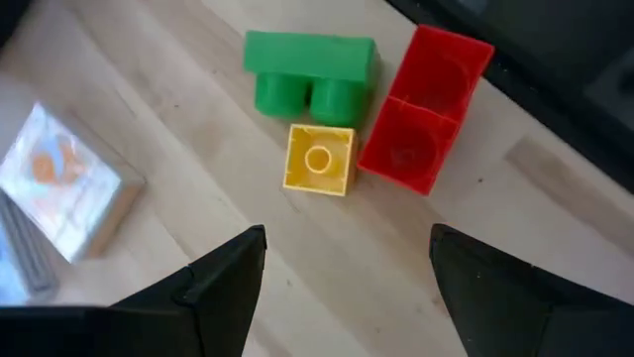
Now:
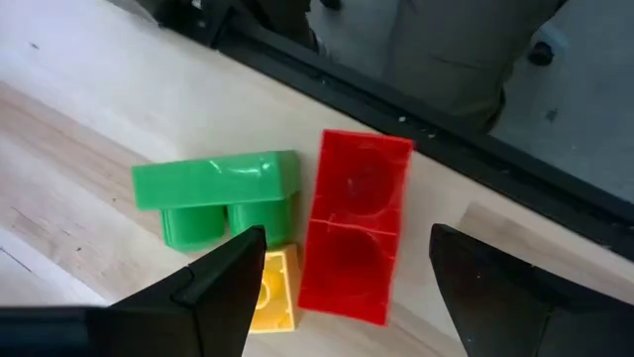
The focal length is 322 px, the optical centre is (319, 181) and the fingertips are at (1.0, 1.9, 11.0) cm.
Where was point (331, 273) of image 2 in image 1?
[391, 142]
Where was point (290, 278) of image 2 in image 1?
[351, 155]
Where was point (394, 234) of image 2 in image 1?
[457, 124]
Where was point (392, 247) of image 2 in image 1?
[452, 134]
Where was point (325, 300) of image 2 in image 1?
[382, 165]
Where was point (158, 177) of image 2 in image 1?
[266, 43]
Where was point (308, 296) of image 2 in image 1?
[369, 157]
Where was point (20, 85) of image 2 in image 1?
out of view
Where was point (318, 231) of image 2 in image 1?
[391, 107]
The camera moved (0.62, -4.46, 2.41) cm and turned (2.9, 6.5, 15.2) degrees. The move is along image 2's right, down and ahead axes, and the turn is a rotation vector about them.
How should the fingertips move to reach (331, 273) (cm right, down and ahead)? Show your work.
In image 1: (391, 142)
Lens distortion: small
With the camera's turn undone = (391, 142) rotated by (-2.9, -6.5, -15.2) degrees = (343, 146)
Shift in y = 146 - 273 = -127 px
Pixels from centre = 146 - 181 = -35 px
Depth = (focal length · move down - pixels from centre · move ahead) / shift = (322 · (-4.46) - (-35) · 2.41) / (-127) = (-1436.12 - (-84.35)) / (-127) = -1351.77 / (-127) = 10.6 cm
Right of the camera = (x - centre x) · depth / focal length = (331 - 319) · 10.6 / 322 = 0.4 cm
Down from the camera = (y - centre y) · depth / focal length = (273 - 181) · 10.6 / 322 = 3.0 cm
From the fingertips = (right, down, depth) - fingertips = (0.4, 3.0, 10.6) - (1.0, 1.9, 11.0) = (-0.6, 1.1, -0.4) cm
Would closing now pinch that exact spot? yes
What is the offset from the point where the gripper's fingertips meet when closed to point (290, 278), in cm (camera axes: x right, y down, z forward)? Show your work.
In image 1: (351, 155)
Lens distortion: small
With the camera's turn undone = (351, 155) rotated by (-2.9, -6.5, -15.2) degrees = (309, 169)
Shift in y = 169 - 278 = -109 px
Pixels from centre = 169 - 181 = -12 px
Depth = (focal length · move down - pixels from centre · move ahead) / shift = (322 · (-4.46) - (-12) · 2.41) / (-109) = (-1436.12 - (-28.92)) / (-109) = -1407.2 / (-109) = 12.9 cm
Right of the camera = (x - centre x) · depth / focal length = (290 - 319) · 12.9 / 322 = -1.2 cm
Down from the camera = (y - centre y) · depth / focal length = (278 - 181) · 12.9 / 322 = 3.9 cm
From the fingertips = (right, down, depth) - fingertips = (-1.2, 3.9, 12.9) - (1.0, 1.9, 11.0) = (-2.2, 2.0, 1.9) cm
Would closing now pinch that exact spot? no
